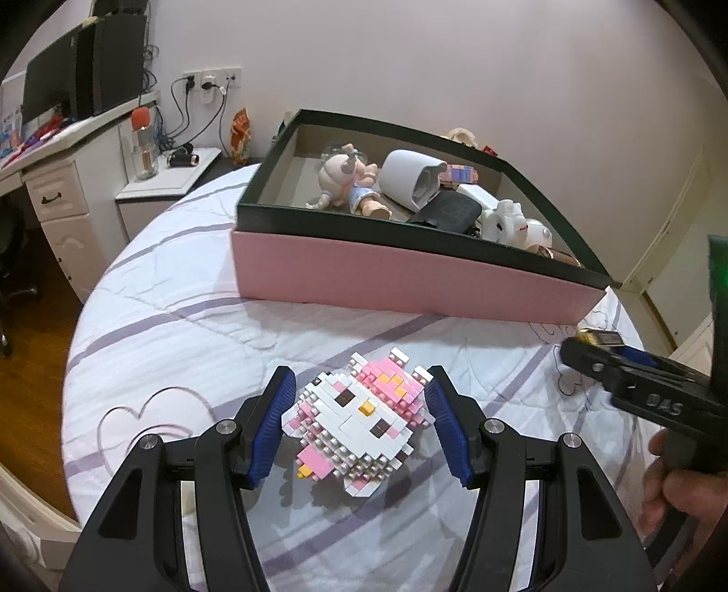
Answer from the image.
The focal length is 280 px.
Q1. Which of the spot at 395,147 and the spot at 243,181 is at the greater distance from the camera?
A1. the spot at 395,147

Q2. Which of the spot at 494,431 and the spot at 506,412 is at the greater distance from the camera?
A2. the spot at 506,412

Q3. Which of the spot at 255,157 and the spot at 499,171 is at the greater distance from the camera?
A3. the spot at 255,157

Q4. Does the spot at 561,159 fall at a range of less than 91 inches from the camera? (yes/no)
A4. yes

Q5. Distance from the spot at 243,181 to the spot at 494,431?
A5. around 11 inches

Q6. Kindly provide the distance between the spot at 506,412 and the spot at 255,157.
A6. around 47 inches

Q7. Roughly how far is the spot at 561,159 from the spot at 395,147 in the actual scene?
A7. around 56 inches

